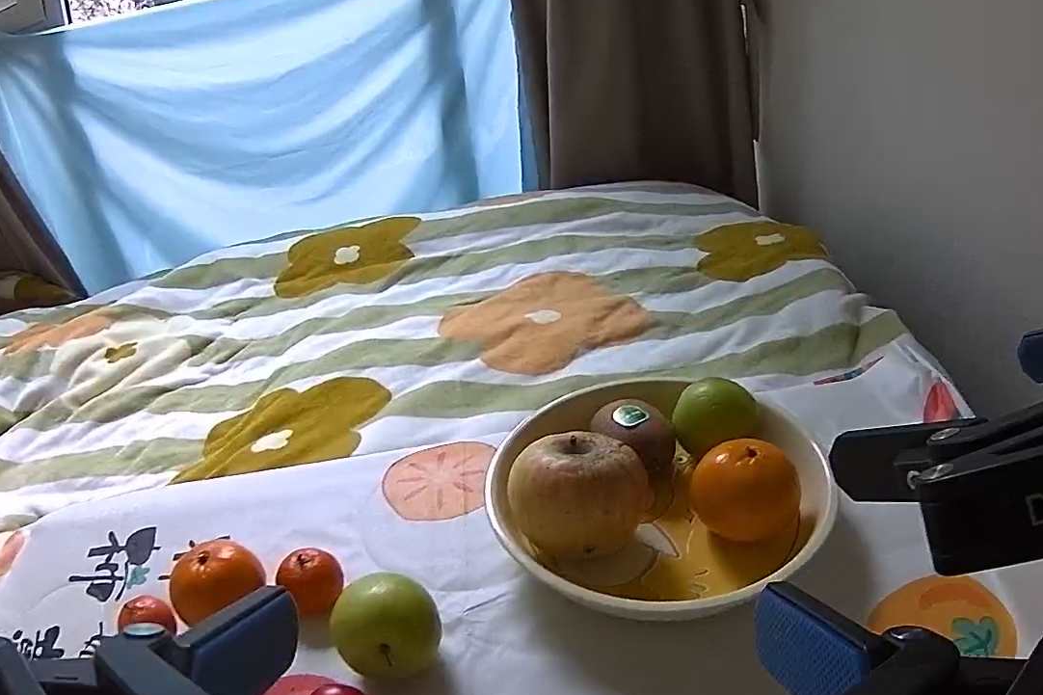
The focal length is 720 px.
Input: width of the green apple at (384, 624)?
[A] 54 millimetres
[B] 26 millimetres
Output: [A] 54 millimetres
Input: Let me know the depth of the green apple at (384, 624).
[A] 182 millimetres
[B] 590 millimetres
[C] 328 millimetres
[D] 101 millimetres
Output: [C] 328 millimetres
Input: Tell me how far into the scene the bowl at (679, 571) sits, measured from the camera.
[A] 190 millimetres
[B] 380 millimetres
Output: [B] 380 millimetres
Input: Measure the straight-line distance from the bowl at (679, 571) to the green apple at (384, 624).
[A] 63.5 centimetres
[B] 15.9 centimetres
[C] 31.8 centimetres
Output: [B] 15.9 centimetres
